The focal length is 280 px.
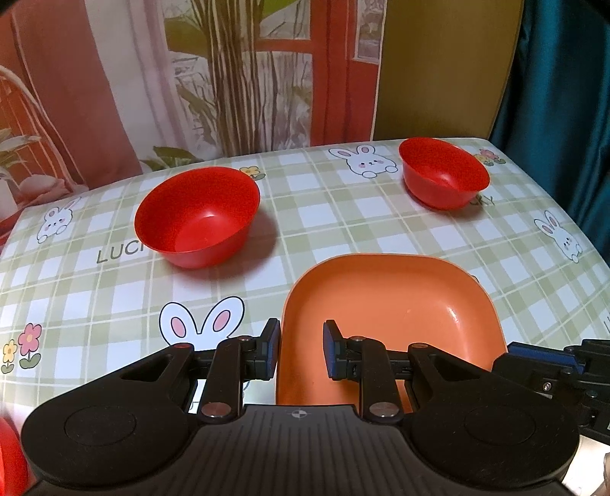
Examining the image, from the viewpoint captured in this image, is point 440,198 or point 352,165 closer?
point 440,198

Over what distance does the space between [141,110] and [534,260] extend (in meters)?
0.563

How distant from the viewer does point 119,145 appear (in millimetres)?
351

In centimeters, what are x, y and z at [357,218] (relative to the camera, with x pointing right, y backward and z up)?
(6.3, -29.2, 3.5)

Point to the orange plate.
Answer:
[454, 315]

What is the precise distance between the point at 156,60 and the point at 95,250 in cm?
25.2

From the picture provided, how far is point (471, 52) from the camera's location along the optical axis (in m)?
0.327

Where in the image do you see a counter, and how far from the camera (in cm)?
(381,225), 28.6 cm

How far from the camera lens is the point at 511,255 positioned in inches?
10.38

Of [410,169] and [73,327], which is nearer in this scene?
[73,327]

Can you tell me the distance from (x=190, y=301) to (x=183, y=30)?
32.4 cm

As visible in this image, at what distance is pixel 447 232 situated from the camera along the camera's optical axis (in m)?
0.283

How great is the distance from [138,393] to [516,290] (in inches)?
12.98

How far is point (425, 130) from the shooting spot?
45.0 cm

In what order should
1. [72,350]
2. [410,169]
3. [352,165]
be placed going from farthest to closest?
[352,165] → [410,169] → [72,350]

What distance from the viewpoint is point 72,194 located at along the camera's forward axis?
0.374m

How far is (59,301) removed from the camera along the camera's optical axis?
0.707 ft

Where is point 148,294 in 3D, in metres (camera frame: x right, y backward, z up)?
(-0.137, -0.230, -0.038)

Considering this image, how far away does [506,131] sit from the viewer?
0.436m
